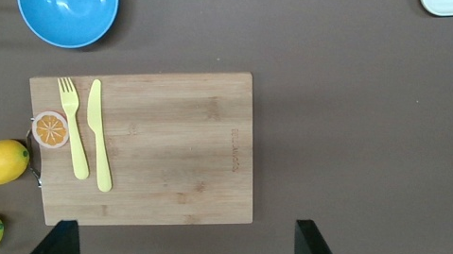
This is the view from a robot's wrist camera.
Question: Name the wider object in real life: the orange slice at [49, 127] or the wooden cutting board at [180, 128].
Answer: The wooden cutting board

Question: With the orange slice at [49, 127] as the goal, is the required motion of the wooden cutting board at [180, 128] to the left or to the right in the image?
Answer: Left

